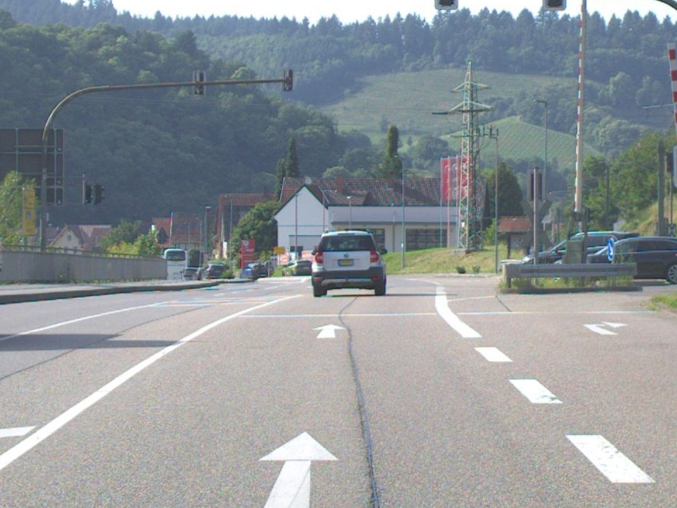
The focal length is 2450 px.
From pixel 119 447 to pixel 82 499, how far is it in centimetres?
281

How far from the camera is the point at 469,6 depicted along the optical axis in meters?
45.8

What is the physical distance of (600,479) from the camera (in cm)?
1382

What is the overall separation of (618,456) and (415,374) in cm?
805

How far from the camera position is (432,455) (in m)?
15.3

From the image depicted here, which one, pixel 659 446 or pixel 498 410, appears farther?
pixel 498 410

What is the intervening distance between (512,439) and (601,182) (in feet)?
150

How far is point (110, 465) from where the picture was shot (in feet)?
48.2

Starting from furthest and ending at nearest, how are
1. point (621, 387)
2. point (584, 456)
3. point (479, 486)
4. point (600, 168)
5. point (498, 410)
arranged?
point (600, 168), point (621, 387), point (498, 410), point (584, 456), point (479, 486)

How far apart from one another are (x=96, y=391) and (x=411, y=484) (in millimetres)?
7628

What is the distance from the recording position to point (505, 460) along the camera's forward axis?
14.9 meters

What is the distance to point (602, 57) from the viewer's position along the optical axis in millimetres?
61997

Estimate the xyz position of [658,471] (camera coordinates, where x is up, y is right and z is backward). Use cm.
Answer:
(-125, 186, -1421)

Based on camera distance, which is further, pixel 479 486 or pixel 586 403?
pixel 586 403

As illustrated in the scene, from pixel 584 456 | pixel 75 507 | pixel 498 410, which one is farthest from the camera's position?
pixel 498 410

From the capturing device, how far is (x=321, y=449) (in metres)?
15.6

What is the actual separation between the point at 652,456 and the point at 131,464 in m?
3.23

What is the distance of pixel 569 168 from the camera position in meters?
61.2

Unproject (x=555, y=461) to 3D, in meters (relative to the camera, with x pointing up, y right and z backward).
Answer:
(-1.25, 1.32, -14.85)

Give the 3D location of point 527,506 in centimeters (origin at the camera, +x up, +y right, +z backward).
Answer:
(-130, 98, -1263)

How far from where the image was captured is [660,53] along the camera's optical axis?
46152 millimetres

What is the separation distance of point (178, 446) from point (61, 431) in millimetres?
1374
